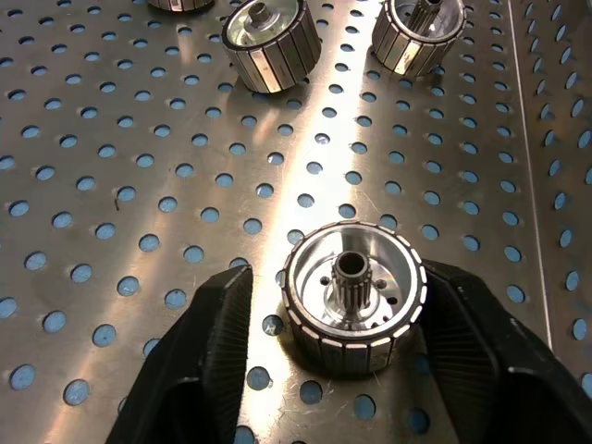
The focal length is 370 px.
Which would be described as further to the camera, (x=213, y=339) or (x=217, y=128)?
(x=217, y=128)

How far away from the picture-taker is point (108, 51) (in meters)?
0.17

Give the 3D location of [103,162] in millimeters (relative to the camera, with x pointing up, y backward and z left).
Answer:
(24, -137, 73)

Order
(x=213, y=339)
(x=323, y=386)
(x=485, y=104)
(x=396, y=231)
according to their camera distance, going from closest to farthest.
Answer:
1. (x=213, y=339)
2. (x=323, y=386)
3. (x=396, y=231)
4. (x=485, y=104)

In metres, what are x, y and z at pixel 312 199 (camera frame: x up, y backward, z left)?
(0.009, -0.134, -0.006)

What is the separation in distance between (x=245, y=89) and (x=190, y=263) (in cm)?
8.4

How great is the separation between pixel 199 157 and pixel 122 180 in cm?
2.9

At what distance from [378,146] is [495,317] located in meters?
0.09

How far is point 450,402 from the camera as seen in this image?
8.4 cm

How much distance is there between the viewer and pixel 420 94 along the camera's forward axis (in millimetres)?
163

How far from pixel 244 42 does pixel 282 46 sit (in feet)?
0.05

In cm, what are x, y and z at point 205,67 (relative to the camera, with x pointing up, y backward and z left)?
(7.2, -16.5, 4.1)

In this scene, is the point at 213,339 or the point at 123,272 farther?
the point at 123,272

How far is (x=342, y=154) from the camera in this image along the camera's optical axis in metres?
0.14

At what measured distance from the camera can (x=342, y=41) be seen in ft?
0.58

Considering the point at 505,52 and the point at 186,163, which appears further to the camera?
the point at 505,52

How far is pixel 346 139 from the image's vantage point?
149 mm

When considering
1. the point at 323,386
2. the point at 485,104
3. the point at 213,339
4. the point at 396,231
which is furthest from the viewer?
the point at 485,104

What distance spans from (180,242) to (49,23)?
0.14m

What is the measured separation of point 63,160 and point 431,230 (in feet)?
0.45

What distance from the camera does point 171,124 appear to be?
14.8cm

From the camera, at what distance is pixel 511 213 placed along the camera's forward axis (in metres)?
0.13

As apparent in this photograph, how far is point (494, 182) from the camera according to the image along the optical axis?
0.14 meters
